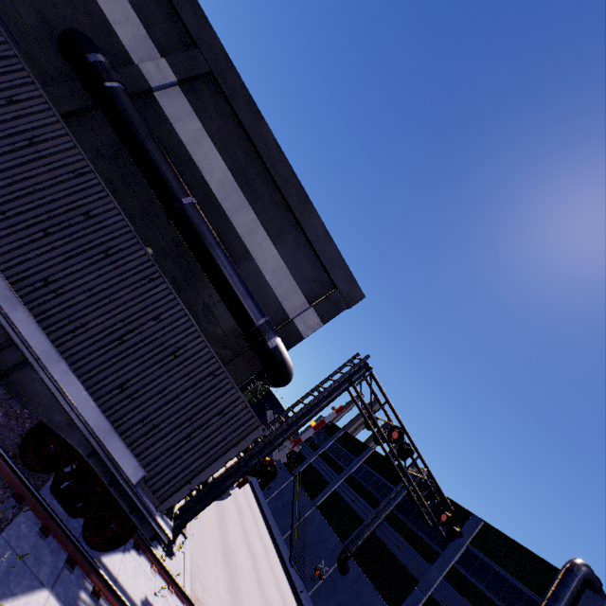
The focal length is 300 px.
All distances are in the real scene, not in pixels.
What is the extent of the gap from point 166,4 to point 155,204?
316 inches

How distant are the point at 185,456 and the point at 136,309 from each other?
10.9 ft

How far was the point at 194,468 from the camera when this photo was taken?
21.4ft

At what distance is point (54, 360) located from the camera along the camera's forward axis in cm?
573

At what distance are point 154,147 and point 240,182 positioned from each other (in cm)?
335

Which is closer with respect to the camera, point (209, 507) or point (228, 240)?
point (228, 240)

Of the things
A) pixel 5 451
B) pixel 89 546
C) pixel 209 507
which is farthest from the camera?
pixel 209 507

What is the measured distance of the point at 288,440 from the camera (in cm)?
1153

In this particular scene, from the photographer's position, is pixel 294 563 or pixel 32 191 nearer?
pixel 32 191

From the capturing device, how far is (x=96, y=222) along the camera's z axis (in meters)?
6.27

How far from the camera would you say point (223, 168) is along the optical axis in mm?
12078

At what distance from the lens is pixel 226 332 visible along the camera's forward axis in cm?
1162

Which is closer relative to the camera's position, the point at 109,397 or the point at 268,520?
the point at 109,397

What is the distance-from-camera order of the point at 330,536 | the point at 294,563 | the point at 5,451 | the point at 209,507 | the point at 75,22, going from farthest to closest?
1. the point at 330,536
2. the point at 294,563
3. the point at 209,507
4. the point at 75,22
5. the point at 5,451

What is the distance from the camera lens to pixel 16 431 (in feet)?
20.9

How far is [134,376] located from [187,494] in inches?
108

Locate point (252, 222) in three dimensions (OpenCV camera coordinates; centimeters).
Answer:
(-206, -325, 1231)

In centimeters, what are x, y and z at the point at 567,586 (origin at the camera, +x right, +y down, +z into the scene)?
(1595, 1710, 1827)

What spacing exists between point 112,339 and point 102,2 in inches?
512

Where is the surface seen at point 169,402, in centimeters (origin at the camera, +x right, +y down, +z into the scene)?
(-284, 213, 646)

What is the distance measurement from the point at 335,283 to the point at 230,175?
6154 millimetres

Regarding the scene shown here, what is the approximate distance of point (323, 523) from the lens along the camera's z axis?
3397cm

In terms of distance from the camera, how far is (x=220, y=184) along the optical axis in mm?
11969
